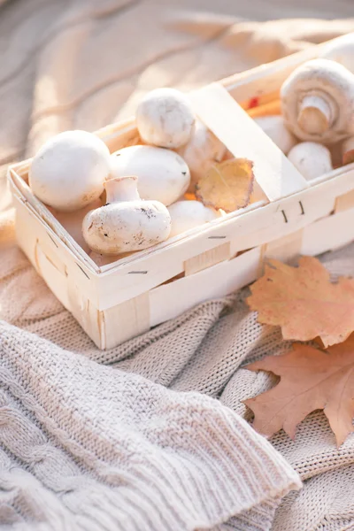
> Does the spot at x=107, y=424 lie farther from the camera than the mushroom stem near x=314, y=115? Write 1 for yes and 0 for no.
0
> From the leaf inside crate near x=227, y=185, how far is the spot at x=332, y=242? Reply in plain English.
Straight-line distance, the leaf inside crate near x=227, y=185 to the spot at x=332, y=242: 10.0 centimeters.
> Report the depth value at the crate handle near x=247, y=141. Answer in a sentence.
The camera is separated from the crate handle near x=247, y=141 by 65.9 centimeters.
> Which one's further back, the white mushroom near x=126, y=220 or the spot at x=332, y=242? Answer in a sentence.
When the white mushroom near x=126, y=220 and the spot at x=332, y=242 are compared by camera distance, the farther is the spot at x=332, y=242.
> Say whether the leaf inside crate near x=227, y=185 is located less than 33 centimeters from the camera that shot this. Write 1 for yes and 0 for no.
0
